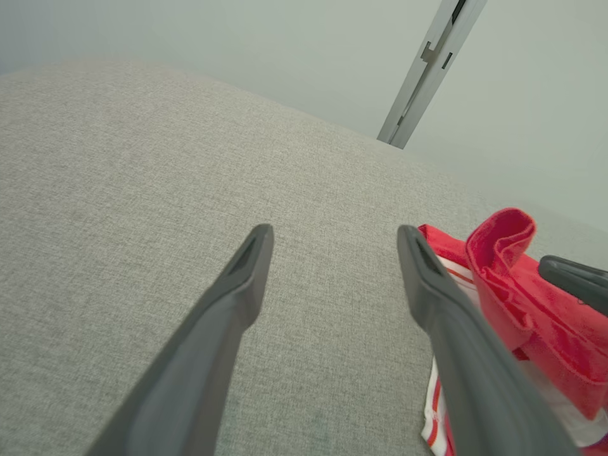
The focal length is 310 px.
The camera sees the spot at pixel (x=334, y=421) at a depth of 7 in.
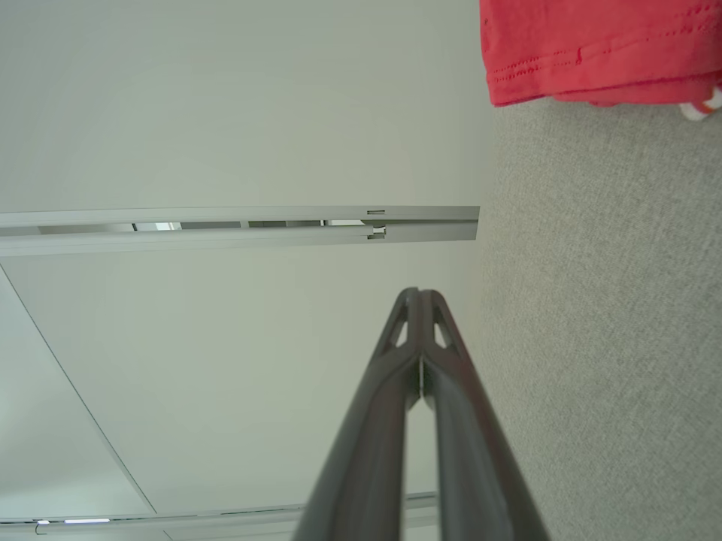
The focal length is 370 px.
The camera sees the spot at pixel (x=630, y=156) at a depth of 6 in.
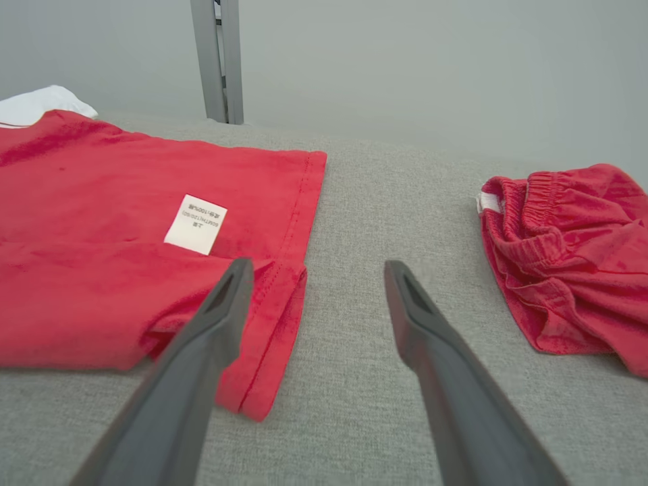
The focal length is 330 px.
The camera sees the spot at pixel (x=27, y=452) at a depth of 5 in.
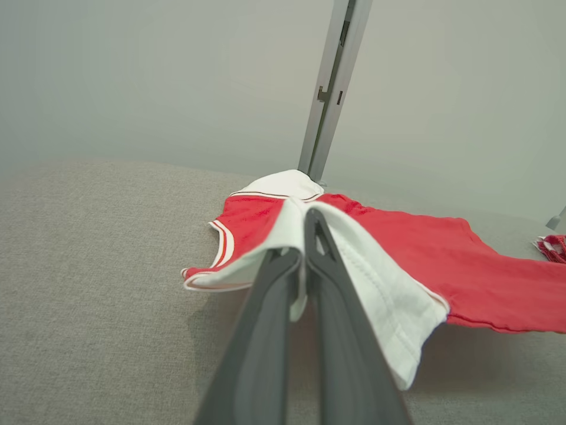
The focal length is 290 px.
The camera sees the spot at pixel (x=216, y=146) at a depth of 30 in.
